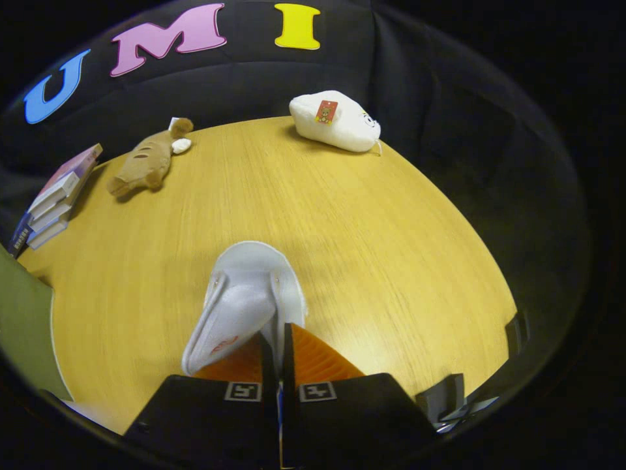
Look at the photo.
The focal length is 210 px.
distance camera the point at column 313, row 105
Approx. 13.3in.
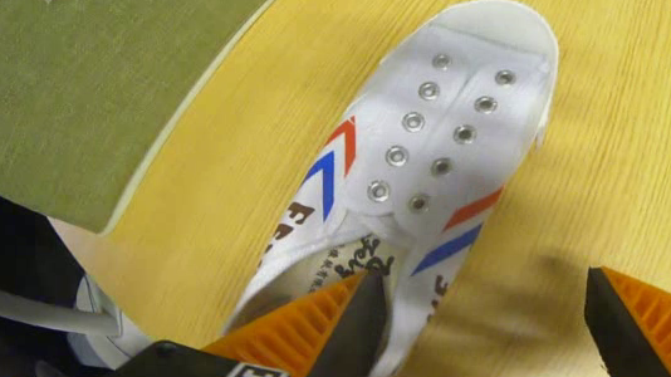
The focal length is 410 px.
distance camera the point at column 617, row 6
Approx. 7.9in.
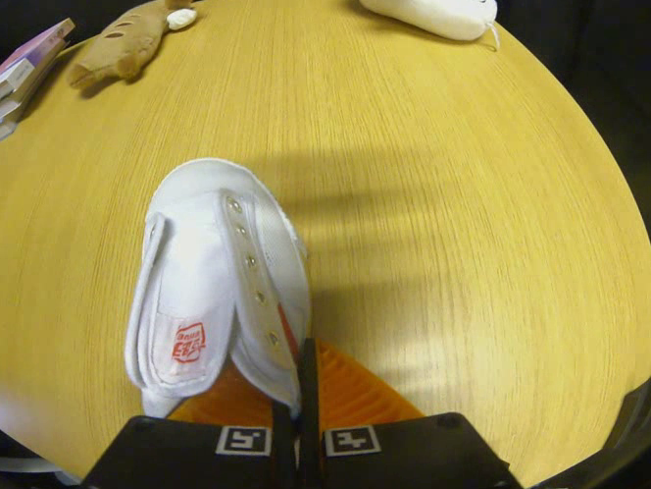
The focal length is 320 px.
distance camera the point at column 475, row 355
Approx. 6.5in.
